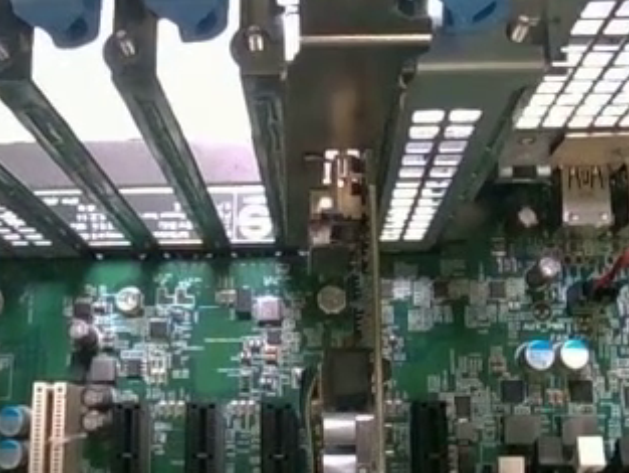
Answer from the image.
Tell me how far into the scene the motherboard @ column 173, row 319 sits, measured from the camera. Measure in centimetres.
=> 23 cm
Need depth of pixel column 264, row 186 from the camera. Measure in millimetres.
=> 175 mm
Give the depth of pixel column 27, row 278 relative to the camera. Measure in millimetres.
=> 229 mm
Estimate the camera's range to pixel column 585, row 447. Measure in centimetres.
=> 20 cm
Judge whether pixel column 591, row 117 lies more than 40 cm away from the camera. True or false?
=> false
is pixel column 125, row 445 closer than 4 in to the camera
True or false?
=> false
